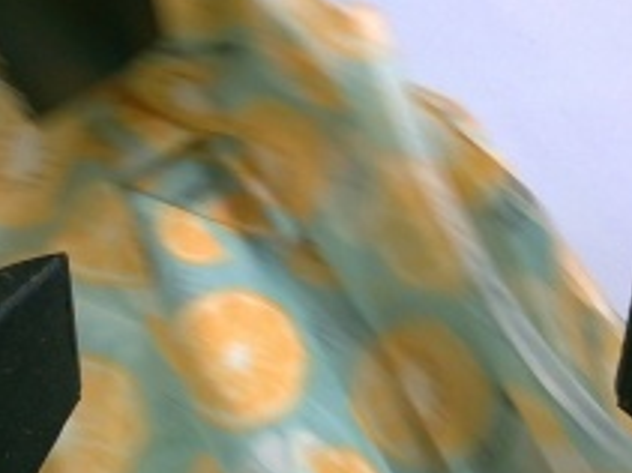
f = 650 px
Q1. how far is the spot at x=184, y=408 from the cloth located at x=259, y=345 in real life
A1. 3.7 centimetres

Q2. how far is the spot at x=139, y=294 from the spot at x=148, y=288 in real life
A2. 0.5 centimetres

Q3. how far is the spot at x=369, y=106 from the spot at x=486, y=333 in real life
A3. 7.6 centimetres

